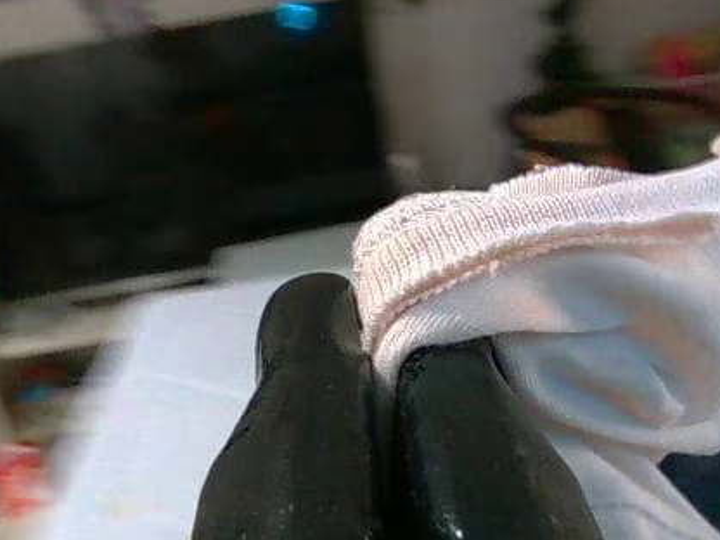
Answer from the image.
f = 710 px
I need to know which of the point at 303,353 and the point at 636,488 is farther from the camera. Answer: point at 636,488
what is distance of the hem at 542,234 to the camera
Measure in cm. Answer: 8.1
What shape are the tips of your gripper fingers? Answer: Rounded, blunt ends
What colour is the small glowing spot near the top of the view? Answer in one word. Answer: Blue
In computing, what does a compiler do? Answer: Translates source code into machine code
The hem at 542,234 and the point at 440,258: distance? Measure in cm. Answer: 1.2
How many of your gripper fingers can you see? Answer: You can see two gripper fingers.
